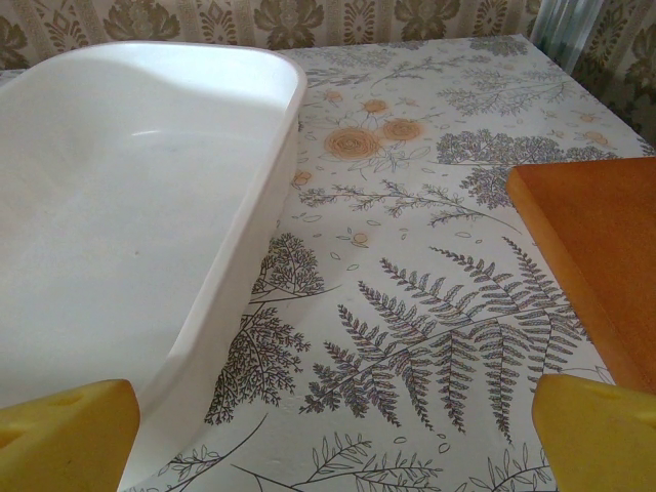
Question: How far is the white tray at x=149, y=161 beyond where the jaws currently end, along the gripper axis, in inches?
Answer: Around 7.9 inches

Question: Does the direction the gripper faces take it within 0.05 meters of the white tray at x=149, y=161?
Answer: No

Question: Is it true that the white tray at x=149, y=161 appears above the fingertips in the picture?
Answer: Yes

